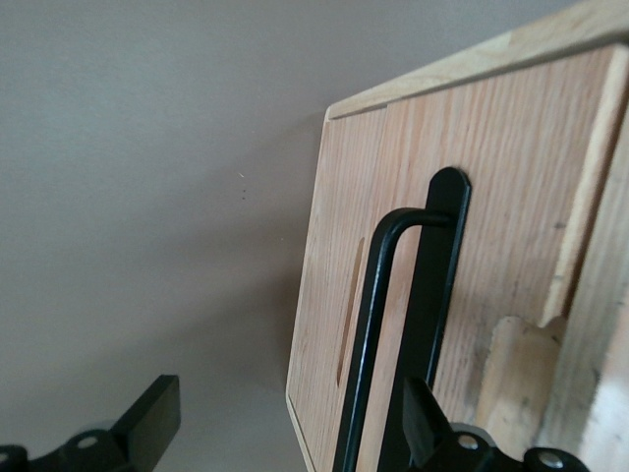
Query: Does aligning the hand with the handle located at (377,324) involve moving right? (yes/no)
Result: yes
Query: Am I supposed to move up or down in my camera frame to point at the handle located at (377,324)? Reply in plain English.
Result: Move up in the image.
